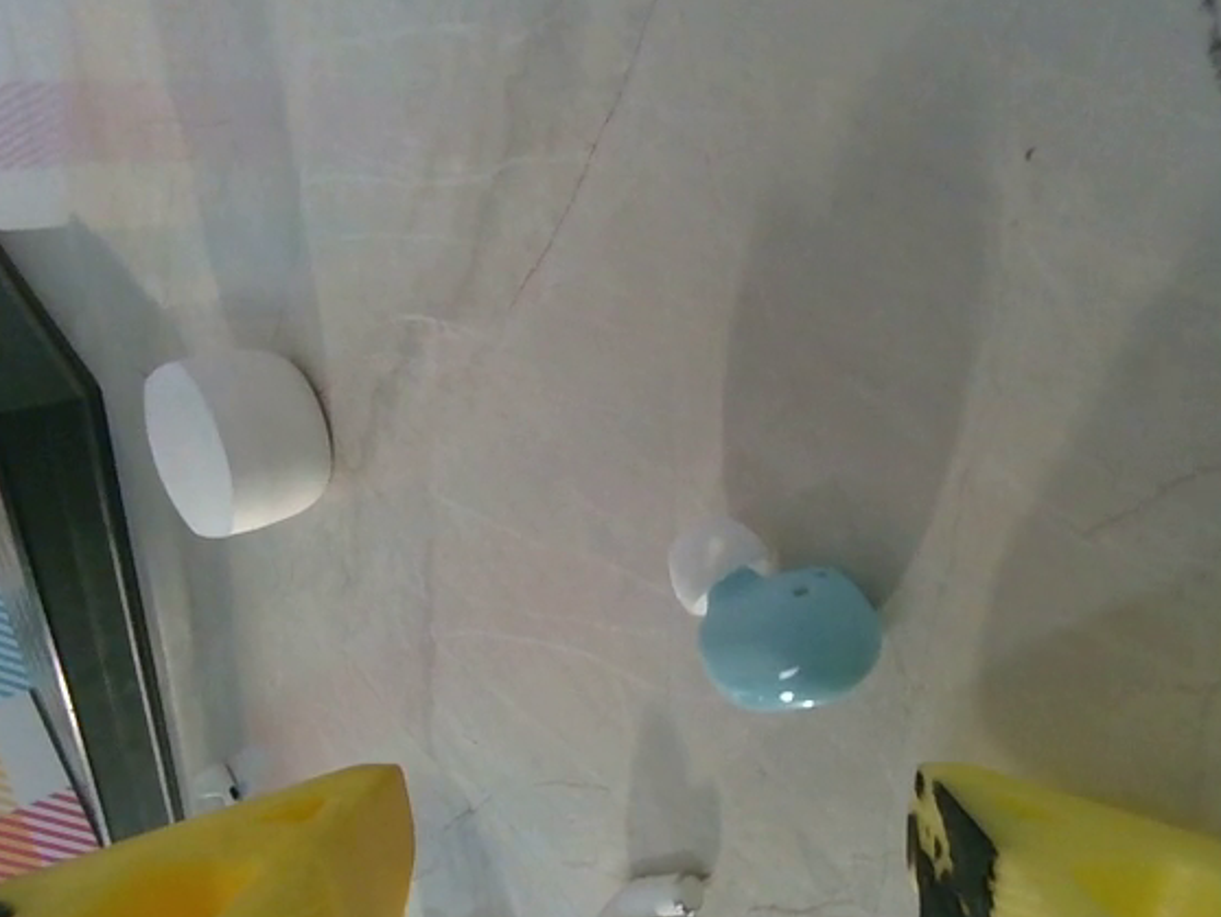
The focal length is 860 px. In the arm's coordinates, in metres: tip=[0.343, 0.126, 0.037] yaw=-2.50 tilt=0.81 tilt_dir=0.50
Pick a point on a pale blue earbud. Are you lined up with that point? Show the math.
Pale blue earbud: pixel (786, 635)
Spot straight below the gripper: (802, 709)
Gap right in the picture ≈ 0.007 m
Gap up in the picture ≈ 0.019 m
Picture right, in the arm's axes = (cos(yaw), sin(yaw)) = (cos(-2.50), sin(-2.50)) = (-0.801, -0.598)
Picture up, in the arm's axes = (-sin(yaw), cos(yaw)) = (0.598, -0.801)
Move = gap right * picture right + gap up * picture up = 0.007 * (-0.801, -0.598) + 0.019 * (0.598, -0.801) = (0.006, -0.019) m
New position = tip + move = (0.343, 0.126) + (0.006, -0.019) = (0.349, 0.107) m
Distance to move = sqrt(0.006^2 + (-0.019)^2) = 0.01992 m
Lined up (within 0.02 m)? 0.01992 < 0.02, so yes
